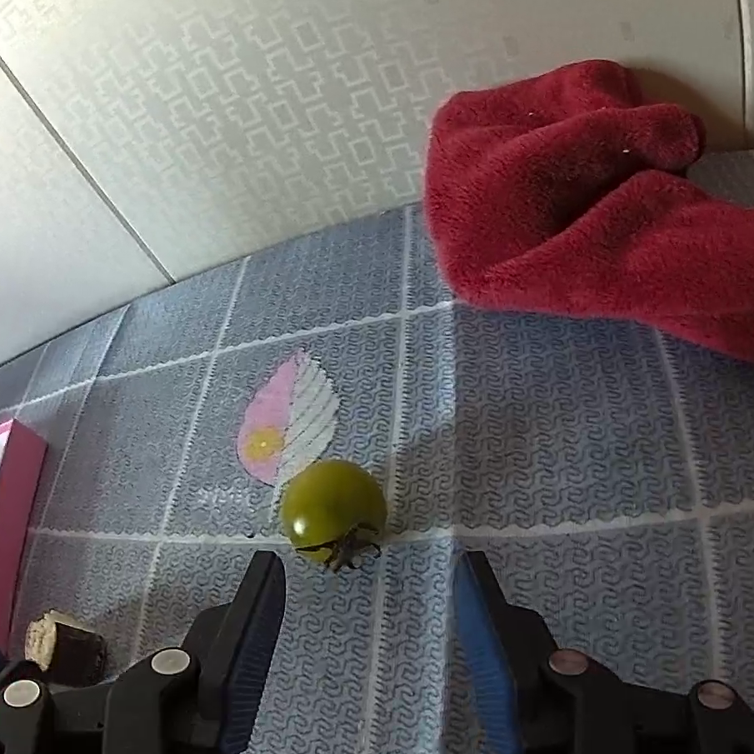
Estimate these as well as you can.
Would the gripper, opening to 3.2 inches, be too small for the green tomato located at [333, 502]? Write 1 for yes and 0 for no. 0
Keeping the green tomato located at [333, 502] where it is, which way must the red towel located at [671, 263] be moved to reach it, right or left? Left
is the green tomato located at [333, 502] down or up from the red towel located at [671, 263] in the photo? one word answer Down
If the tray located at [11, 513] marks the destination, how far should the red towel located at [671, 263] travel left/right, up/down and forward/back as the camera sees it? Left 11.9 inches; down 4.0 inches; forward 4.1 inches
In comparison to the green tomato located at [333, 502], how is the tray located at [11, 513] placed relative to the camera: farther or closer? Farther
